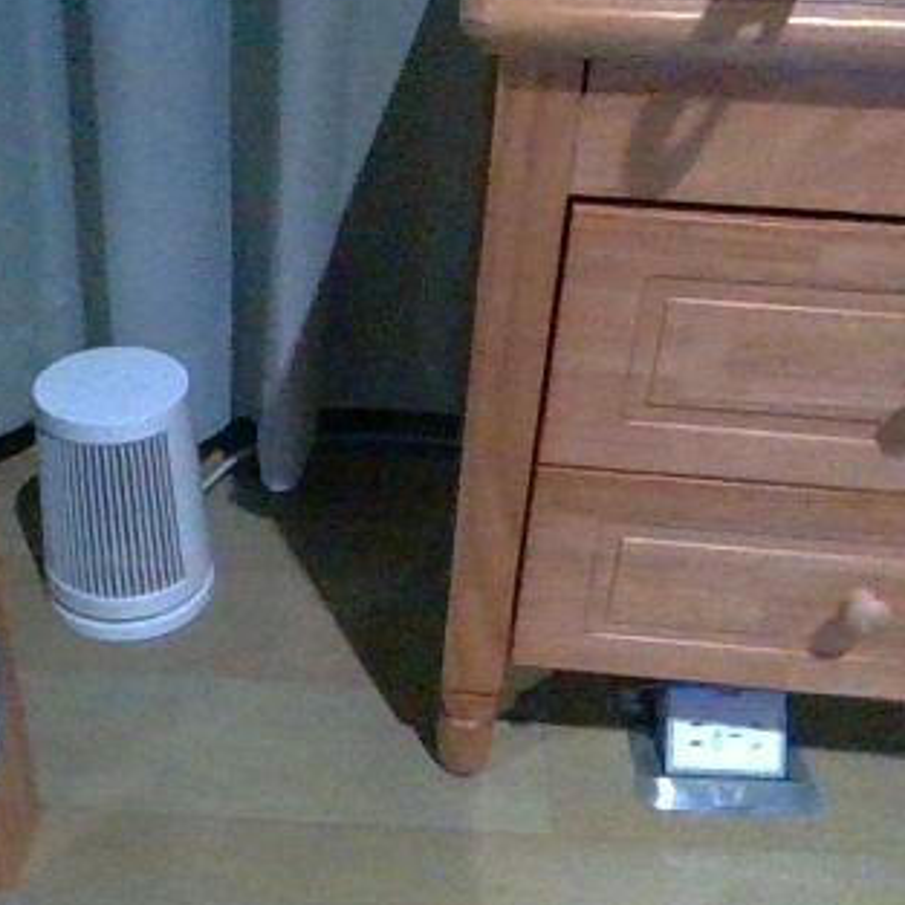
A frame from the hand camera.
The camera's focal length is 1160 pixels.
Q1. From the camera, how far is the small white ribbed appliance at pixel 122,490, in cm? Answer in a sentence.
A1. Measured from the camera, the small white ribbed appliance at pixel 122,490 is 82.1 cm away.

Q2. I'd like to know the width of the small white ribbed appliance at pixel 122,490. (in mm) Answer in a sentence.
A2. The width of the small white ribbed appliance at pixel 122,490 is 118 mm.

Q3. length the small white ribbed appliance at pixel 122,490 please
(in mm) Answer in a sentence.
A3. Measured end to end, the small white ribbed appliance at pixel 122,490 is approximately 221 mm.

